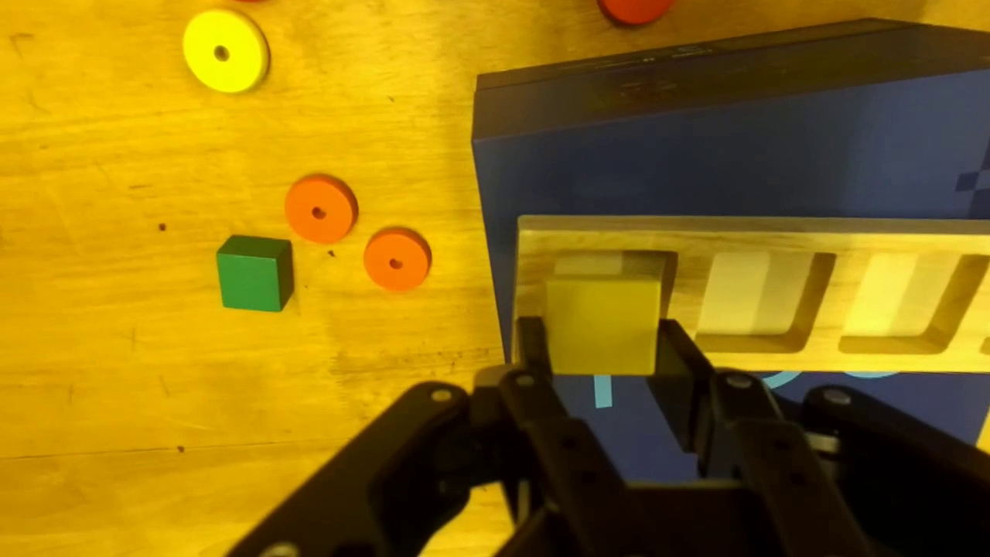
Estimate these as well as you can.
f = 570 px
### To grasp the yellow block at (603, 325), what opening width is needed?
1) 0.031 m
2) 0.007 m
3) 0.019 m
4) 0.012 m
1) 0.031 m

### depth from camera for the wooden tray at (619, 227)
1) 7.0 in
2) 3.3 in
1) 7.0 in

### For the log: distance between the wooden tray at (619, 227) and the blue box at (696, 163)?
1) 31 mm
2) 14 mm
1) 31 mm

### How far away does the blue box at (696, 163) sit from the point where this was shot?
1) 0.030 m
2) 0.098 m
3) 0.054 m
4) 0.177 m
4) 0.177 m

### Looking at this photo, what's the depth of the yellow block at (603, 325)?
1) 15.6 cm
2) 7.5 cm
1) 15.6 cm

